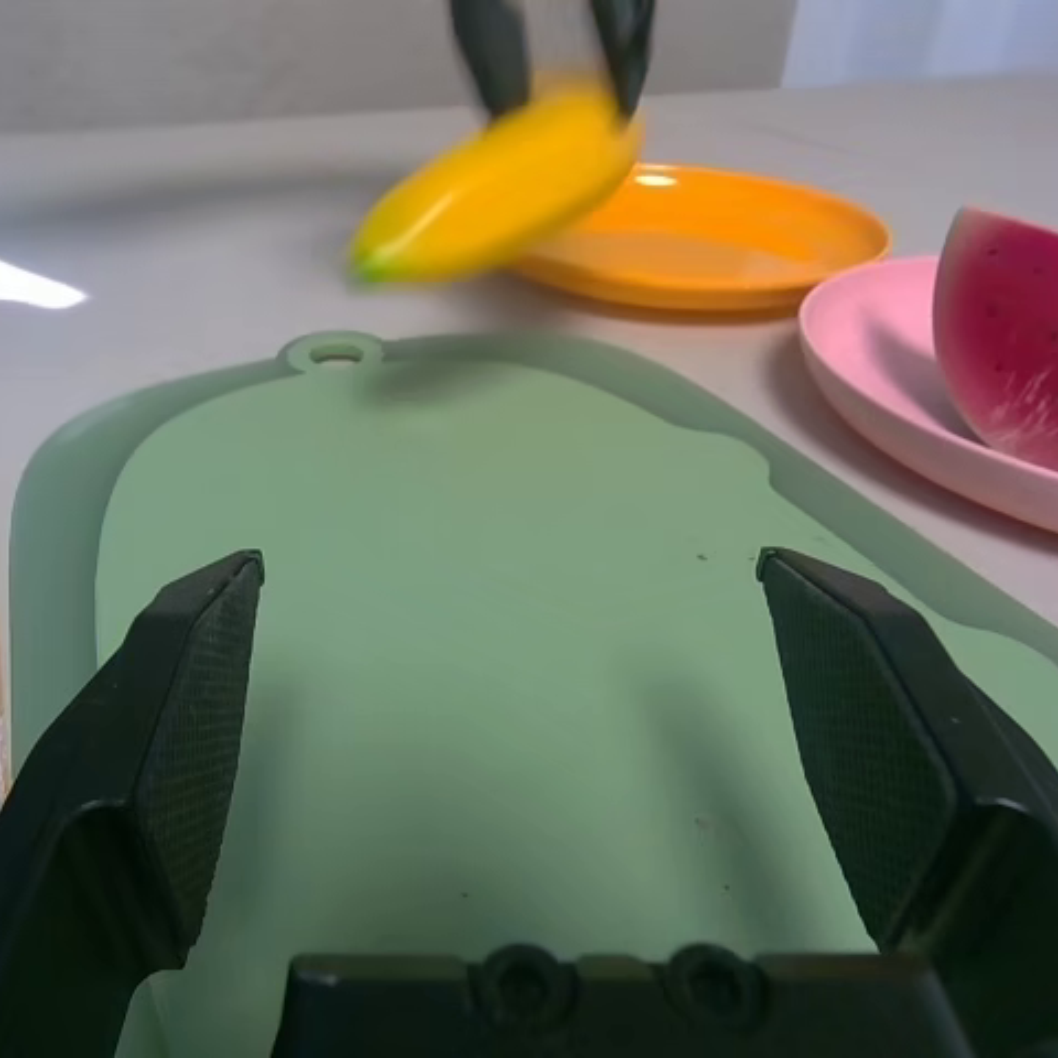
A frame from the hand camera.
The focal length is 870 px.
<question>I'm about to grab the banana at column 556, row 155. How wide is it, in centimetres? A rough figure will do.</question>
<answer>Roughly 4cm.</answer>
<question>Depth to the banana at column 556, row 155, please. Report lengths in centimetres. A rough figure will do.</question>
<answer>Estimated at 26cm.</answer>
